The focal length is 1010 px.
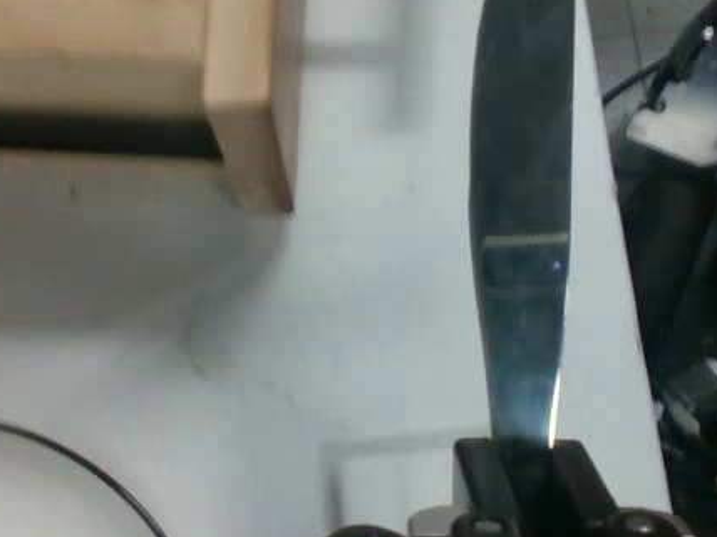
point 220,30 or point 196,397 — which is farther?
point 196,397

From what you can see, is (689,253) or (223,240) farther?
(689,253)

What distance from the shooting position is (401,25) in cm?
35.9

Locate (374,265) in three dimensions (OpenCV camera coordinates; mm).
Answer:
(5, -1, 339)

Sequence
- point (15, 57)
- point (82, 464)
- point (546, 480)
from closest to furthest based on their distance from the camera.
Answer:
1. point (546, 480)
2. point (15, 57)
3. point (82, 464)

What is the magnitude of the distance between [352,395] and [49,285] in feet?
0.354

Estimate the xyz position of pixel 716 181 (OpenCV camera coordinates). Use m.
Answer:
(0.262, -0.064, 0.752)

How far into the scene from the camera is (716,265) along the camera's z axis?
740 mm

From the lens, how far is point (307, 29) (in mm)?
360

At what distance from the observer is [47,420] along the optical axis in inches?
12.97

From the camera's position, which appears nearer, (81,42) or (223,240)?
(81,42)

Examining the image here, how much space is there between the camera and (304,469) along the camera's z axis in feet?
1.066

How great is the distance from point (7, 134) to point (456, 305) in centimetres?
14.9

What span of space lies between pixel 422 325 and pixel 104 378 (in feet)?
0.349

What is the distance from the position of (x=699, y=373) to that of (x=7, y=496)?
429mm

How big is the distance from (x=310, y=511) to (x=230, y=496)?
0.087ft

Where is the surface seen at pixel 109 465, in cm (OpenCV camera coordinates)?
(-8.1, 6.4, 32.6)

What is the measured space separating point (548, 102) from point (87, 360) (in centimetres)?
21.2

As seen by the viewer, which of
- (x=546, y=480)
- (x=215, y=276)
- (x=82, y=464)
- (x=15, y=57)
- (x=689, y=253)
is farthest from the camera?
(x=689, y=253)

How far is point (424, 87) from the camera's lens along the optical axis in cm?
35.4

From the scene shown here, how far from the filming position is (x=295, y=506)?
32.3 centimetres

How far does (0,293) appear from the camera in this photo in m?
0.339

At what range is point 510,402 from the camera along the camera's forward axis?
179 mm
